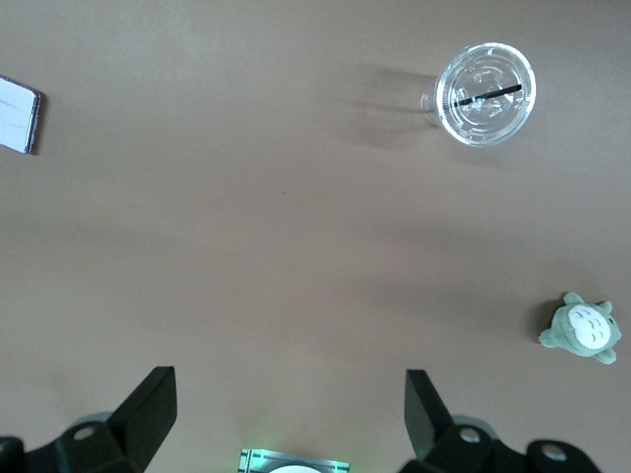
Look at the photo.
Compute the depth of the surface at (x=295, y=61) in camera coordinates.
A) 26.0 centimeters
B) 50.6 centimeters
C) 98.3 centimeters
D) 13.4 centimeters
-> B) 50.6 centimeters
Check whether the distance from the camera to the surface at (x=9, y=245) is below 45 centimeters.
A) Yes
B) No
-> B) No
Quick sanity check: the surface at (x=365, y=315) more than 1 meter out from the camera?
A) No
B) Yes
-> A) No
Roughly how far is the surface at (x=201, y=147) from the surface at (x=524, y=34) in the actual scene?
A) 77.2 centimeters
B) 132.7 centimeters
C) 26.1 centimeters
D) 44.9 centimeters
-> D) 44.9 centimeters
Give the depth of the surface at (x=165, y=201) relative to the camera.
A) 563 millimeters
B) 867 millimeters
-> A) 563 millimeters
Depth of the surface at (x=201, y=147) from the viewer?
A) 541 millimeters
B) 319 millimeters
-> A) 541 millimeters
